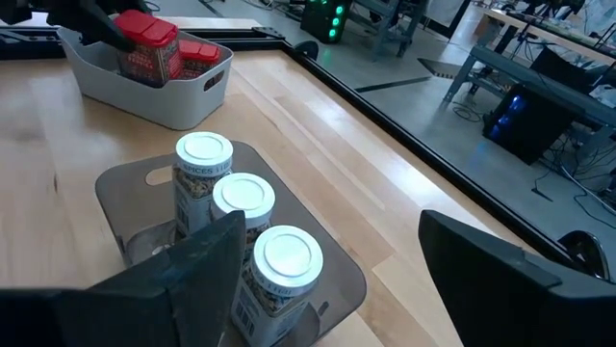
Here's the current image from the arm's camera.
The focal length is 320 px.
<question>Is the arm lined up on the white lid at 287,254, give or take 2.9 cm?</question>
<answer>no</answer>
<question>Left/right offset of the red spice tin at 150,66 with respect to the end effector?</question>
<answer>20.1 cm to the left</answer>
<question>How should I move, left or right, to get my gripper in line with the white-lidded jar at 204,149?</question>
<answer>left</answer>
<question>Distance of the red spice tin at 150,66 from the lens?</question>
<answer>38.3 cm</answer>
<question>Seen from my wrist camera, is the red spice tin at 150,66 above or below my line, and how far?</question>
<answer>4.5 cm up</answer>
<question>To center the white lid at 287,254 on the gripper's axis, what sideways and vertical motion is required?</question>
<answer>2.2 cm to the left / 6.1 cm down</answer>
